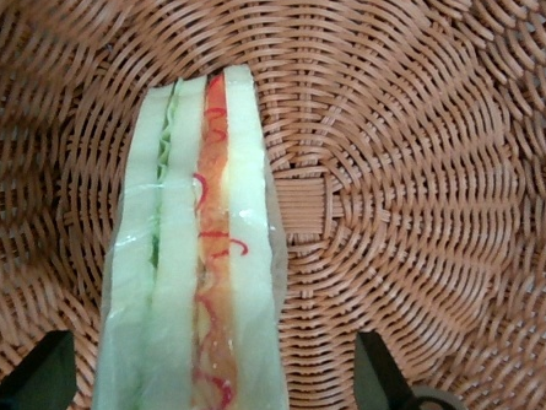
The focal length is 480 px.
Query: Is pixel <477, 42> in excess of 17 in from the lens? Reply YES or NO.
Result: NO
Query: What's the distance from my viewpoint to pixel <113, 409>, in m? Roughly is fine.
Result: roughly 0.12 m
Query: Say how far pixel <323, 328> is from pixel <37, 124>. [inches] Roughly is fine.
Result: roughly 6 in
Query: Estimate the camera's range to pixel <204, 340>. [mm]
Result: roughly 128 mm
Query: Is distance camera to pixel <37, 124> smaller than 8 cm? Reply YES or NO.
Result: NO
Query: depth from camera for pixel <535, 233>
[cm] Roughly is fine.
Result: roughly 23 cm
